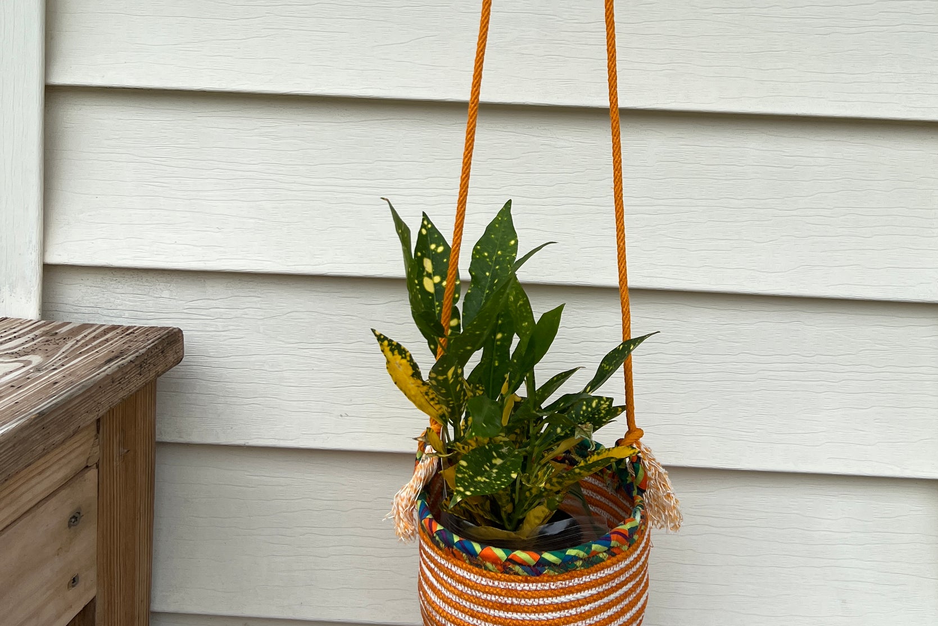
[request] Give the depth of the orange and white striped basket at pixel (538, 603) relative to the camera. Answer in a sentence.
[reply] The depth is 70.7 centimetres.
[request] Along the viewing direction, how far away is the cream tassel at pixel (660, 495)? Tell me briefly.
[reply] Around 77.8 centimetres.
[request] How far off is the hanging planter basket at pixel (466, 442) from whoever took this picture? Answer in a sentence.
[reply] It's about 74.7 centimetres away.
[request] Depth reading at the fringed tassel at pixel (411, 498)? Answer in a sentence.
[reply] I'd estimate 74.6 centimetres.
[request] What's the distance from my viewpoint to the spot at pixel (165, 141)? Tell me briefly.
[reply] Roughly 90.6 centimetres from the viewpoint.
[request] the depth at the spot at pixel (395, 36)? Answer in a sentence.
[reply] I'd say 89.1 centimetres.
